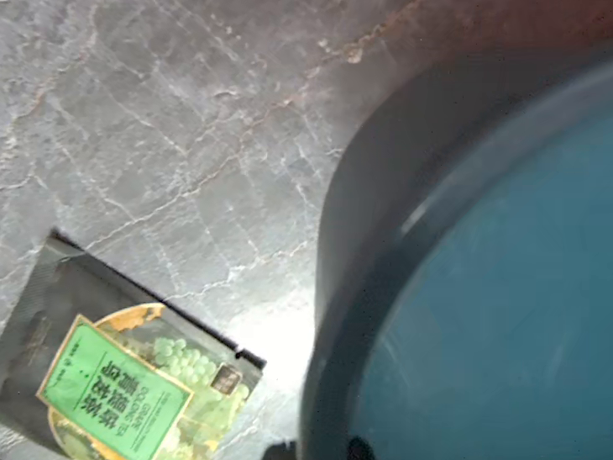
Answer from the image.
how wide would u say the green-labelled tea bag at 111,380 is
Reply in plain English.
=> 9.1 centimeters wide.
